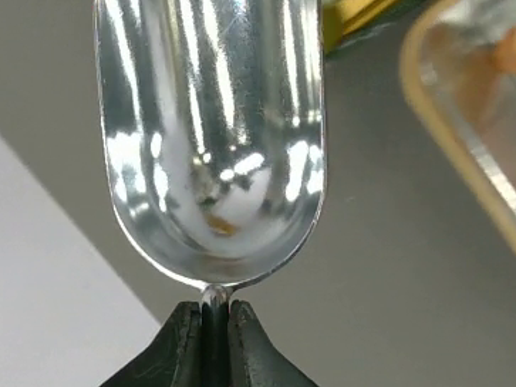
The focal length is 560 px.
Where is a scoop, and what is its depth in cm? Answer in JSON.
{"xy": [209, 3], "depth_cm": 11.9}
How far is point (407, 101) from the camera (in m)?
0.210
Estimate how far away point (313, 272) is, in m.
0.310
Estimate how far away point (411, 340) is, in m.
0.292
